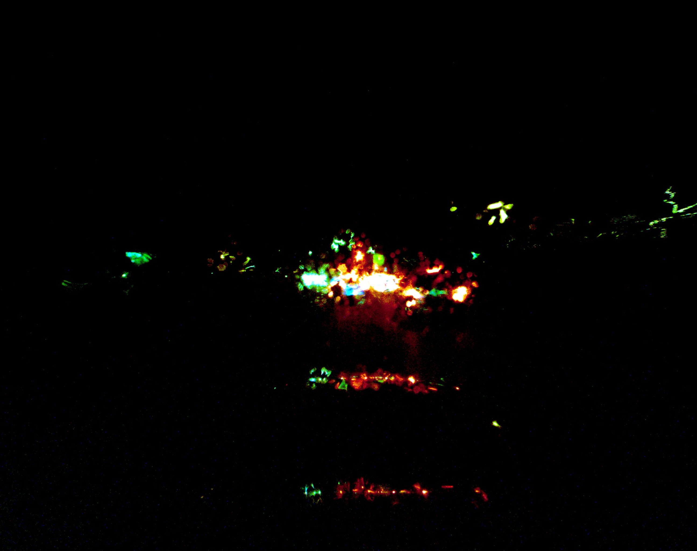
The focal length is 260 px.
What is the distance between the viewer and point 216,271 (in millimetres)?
48962

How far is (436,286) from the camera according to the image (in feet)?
26.7

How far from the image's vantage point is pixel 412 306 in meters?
8.18

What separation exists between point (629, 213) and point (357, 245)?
1803 inches

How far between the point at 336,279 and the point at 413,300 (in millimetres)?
19777

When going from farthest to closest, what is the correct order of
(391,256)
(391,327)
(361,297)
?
(391,256)
(361,297)
(391,327)

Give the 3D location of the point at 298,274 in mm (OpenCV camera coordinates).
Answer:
(-11294, 88, 53655)

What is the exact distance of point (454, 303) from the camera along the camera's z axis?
801 cm

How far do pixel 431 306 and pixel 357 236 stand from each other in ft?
178

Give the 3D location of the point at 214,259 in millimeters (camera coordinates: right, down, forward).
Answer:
(-26084, -2604, 48869)

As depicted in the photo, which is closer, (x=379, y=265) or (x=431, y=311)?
(x=431, y=311)

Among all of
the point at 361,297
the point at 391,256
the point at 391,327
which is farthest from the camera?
the point at 391,256

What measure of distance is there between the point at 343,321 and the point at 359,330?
4.71 feet

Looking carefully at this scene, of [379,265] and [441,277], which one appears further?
[379,265]

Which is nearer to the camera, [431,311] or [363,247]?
[431,311]

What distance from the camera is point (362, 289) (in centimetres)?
1453

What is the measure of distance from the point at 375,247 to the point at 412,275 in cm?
5397

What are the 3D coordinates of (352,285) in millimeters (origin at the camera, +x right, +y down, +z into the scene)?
(-29, 636, 14550)

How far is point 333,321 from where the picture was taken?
8612 mm

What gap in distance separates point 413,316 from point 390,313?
1996 mm

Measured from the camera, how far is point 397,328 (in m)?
7.37

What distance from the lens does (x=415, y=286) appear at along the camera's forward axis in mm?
8208

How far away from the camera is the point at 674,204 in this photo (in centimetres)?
1726
